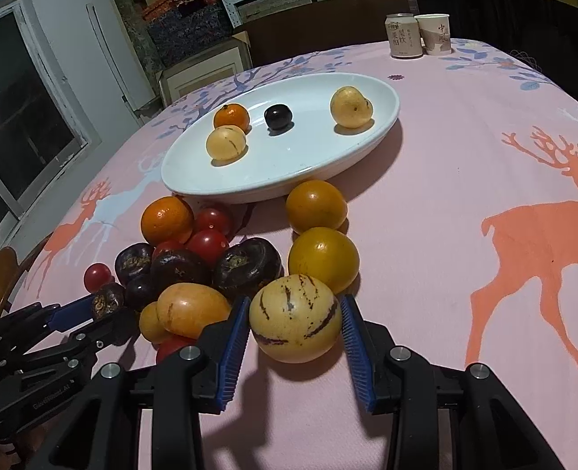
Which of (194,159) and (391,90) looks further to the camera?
(194,159)

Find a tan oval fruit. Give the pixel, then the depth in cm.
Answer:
(192, 310), 12.9 cm

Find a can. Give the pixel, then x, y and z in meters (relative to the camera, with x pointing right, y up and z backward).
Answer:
[404,35], at (0.210, 0.366, -0.373)

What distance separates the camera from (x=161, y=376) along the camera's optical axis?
0.064 meters

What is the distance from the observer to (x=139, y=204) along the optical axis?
306 mm

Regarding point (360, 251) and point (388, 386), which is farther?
point (360, 251)

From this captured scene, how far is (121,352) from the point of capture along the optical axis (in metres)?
0.164

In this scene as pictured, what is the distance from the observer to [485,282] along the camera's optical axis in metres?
0.121

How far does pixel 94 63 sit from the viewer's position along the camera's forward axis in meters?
1.010

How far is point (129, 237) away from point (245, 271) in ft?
0.617

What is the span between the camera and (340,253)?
0.435 feet

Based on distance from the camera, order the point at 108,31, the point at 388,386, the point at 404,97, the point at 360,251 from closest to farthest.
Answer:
the point at 388,386 < the point at 360,251 < the point at 404,97 < the point at 108,31

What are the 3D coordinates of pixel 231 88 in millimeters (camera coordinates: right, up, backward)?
(-135, 339, -564)

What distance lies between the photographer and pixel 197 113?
1.625ft

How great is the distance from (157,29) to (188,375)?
1.964m

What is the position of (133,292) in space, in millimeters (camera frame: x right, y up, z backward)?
(-112, -41, -171)

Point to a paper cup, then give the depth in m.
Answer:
[434,34], 0.359 m

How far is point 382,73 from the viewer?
14.66 inches

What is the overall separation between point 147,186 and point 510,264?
1.295 ft

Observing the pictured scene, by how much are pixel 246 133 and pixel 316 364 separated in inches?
11.09
